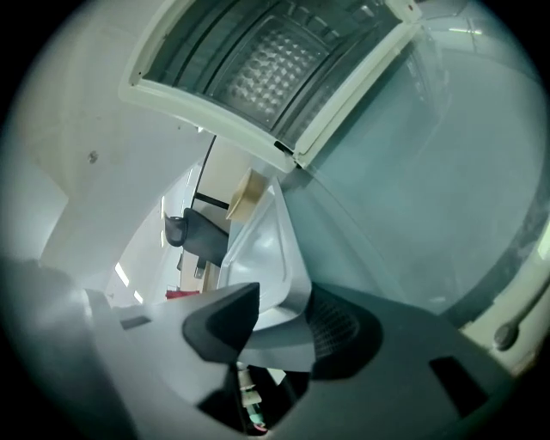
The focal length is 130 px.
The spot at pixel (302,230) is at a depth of 14.5 cm.
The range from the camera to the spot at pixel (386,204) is 7.3 cm.
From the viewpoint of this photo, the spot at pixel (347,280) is 8.2 cm away.
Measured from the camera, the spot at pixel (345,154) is 11.8 cm away.
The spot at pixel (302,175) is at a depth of 18.1 cm.
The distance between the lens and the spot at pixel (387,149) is 7.9 cm.
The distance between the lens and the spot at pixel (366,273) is 7.2 cm.
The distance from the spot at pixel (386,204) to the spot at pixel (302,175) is 12.7 cm.
